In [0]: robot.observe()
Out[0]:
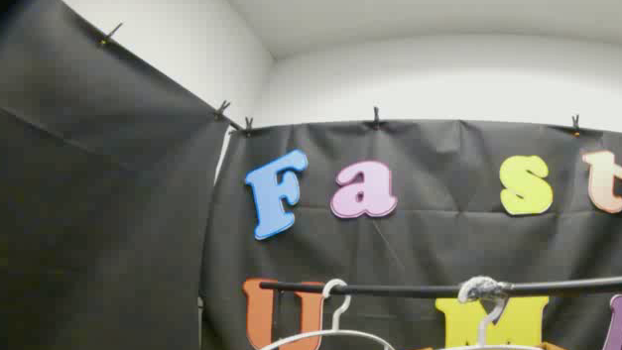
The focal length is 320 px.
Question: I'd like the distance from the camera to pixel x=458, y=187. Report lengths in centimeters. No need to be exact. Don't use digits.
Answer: ninety-five centimetres

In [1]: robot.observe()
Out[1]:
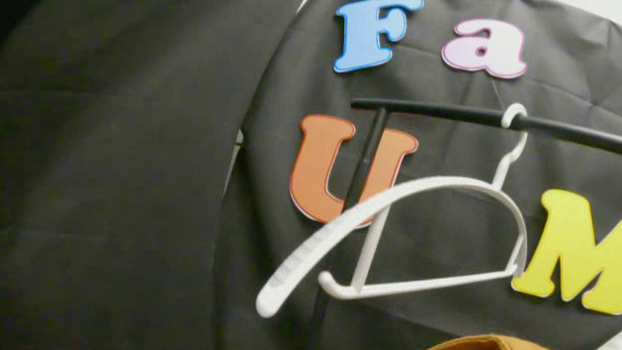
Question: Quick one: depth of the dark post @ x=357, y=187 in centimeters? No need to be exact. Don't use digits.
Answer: thirty-seven centimetres

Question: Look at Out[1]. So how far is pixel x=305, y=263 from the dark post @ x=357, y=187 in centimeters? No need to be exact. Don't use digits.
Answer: twenty-six centimetres

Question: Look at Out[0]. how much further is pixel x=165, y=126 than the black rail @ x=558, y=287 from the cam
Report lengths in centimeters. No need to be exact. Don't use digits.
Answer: ninety-three centimetres

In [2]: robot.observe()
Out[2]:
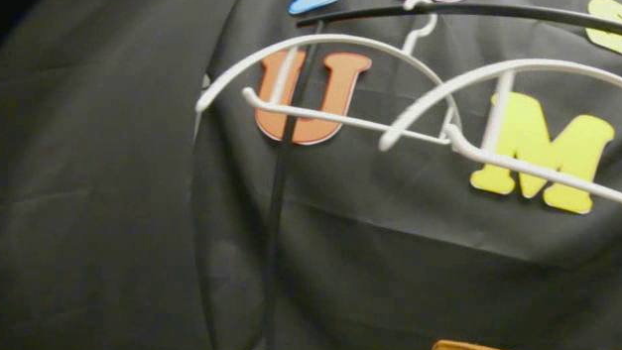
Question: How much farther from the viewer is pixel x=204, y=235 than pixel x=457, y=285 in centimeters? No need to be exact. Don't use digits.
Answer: twenty-four centimetres

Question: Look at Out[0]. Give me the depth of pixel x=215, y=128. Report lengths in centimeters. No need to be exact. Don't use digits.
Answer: one hundred thirty-eight centimetres

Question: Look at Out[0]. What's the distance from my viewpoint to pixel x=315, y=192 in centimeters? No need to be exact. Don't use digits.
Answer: one hundred twelve centimetres

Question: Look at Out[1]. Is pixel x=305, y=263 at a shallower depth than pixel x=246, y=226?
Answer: yes

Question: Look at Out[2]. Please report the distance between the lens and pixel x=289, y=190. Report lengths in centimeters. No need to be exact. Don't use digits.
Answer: eighty-five centimetres

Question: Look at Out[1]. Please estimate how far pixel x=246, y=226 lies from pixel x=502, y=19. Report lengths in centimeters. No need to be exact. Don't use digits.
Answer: ninety-seven centimetres

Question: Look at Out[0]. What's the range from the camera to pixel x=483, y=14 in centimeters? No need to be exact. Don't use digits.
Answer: one hundred eighty-six centimetres

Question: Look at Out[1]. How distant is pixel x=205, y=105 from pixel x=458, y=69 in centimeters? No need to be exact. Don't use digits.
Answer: sixty-five centimetres

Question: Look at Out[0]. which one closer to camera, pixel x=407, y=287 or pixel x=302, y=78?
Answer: pixel x=407, y=287

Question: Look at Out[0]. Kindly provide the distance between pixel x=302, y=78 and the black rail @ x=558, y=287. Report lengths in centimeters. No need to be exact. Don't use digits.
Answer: two hundred forty-nine centimetres

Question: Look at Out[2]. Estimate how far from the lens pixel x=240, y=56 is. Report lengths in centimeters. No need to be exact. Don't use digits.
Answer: ninety centimetres

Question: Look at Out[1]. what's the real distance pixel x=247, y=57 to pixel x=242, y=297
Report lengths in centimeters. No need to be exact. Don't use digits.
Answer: seventy-five centimetres

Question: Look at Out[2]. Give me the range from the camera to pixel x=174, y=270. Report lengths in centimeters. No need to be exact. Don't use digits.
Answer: eighty-seven centimetres

